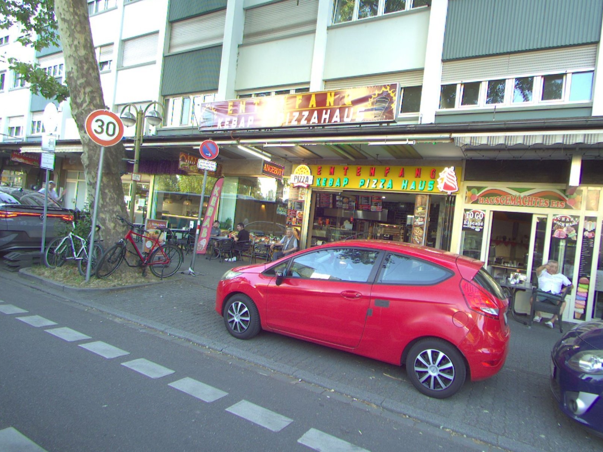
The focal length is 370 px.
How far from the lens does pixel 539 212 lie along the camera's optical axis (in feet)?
26.6

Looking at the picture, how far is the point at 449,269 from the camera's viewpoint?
3849 millimetres

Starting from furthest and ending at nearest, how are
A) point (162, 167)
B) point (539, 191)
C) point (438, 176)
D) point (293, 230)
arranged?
point (162, 167) > point (293, 230) > point (438, 176) > point (539, 191)

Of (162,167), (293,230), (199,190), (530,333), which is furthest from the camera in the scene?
(199,190)

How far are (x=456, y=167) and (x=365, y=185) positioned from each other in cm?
241

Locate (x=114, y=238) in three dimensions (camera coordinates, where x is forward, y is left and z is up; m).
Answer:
(7.44, 3.65, -0.24)

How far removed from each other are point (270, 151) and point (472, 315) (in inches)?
335

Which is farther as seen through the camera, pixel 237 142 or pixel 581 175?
pixel 237 142

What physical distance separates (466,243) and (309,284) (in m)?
6.01

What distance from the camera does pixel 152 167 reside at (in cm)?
1515

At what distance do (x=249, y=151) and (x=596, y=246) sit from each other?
29.0ft

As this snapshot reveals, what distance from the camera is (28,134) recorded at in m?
20.8

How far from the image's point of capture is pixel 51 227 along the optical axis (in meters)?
8.73

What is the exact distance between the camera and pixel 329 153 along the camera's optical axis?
34.1ft

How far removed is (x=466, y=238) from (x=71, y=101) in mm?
8750

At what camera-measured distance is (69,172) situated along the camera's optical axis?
752 inches

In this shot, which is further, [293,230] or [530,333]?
[293,230]

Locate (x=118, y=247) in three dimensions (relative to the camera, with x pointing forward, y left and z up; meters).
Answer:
(7.02, 3.38, -0.38)

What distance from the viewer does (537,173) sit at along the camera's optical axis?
8150 millimetres

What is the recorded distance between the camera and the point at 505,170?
27.9ft

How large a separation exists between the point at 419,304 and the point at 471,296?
0.52 meters

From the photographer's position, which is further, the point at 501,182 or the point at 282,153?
the point at 282,153

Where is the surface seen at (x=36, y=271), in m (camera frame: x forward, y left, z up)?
(7.46, 5.15, -0.85)
